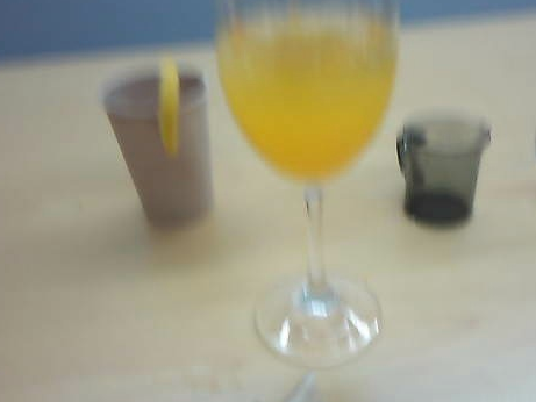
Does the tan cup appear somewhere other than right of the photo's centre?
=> Yes
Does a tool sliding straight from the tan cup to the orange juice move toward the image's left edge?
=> No
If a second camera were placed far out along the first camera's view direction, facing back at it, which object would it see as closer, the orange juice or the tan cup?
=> The tan cup
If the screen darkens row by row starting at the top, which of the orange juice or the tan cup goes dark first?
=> The orange juice
